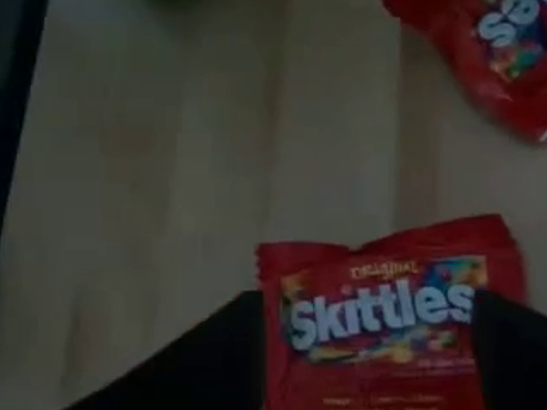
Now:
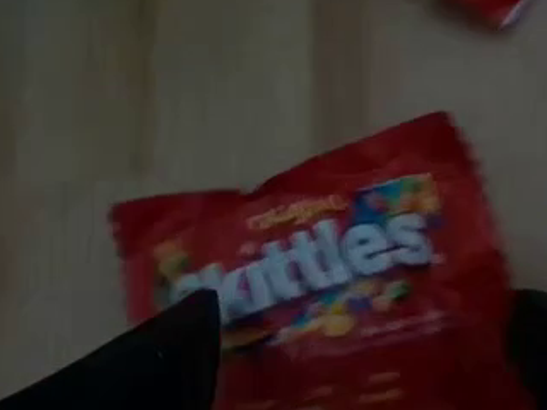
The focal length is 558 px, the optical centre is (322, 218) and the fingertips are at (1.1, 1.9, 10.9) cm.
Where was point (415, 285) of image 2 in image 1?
[461, 337]
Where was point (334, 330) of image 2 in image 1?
[399, 358]
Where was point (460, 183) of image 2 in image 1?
[506, 267]
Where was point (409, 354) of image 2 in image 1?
[450, 385]
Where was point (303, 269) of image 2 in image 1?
[384, 311]
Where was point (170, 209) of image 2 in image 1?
[297, 252]
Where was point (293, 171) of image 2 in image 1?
[387, 239]
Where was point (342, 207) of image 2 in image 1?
[418, 271]
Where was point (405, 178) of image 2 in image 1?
[467, 257]
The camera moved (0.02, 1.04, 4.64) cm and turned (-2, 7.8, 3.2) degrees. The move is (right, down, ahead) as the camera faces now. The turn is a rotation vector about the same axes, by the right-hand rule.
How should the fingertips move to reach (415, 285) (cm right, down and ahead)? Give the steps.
In image 1: (461, 337)
Lens distortion: small
Without the rotation = (461, 337) rotated by (2, -7.8, -3.2) degrees = (388, 309)
Shift in x = 388 - 415 = -27 px
Pixels from centre = 388 - 322 = 66 px
Depth = (focal length × move right - pixels from centre × move ahead) / shift = (558 × 0.02 - 66 × 4.64) / (-27) = (11.16 - 306.24) / (-27) = -295.08 / (-27) = 10.9 cm
Right of the camera = (x - centre x) × depth / focal length = (415 - 322) × 10.9 / 558 = 1.8 cm
Down from the camera = (y - centre y) × depth / focal length = (285 - 218) × 10.9 / 558 = 1.3 cm
Offset = (right, down, depth) - fingertips = (1.8, 1.3, 10.9) - (1.1, 1.9, 10.9) = (0.7, -0.6, 0.0) cm
Is that point where the fingertips would close? yes
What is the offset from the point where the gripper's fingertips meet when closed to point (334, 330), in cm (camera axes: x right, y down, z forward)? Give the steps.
In image 1: (399, 358)
Lens distortion: small
Without the rotation = (399, 358) rotated by (2, -7.8, -3.2) degrees = (329, 334)
Shift in x = 329 - 334 = -5 px, too small to triangulate
Depth ≈ 10.9 cm
Right of the camera = (x - centre x) × depth / focal length = (334 - 322) × 10.9 / 558 = 0.2 cm
Down from the camera = (y - centre y) × depth / focal length = (330 - 218) × 10.9 / 558 = 2.2 cm
Offset = (right, down, depth) - fingertips = (0.2, 2.2, 10.9) - (1.1, 1.9, 10.9) = (-0.9, 0.3, 0.0) cm
Is that point where the fingertips would close? yes
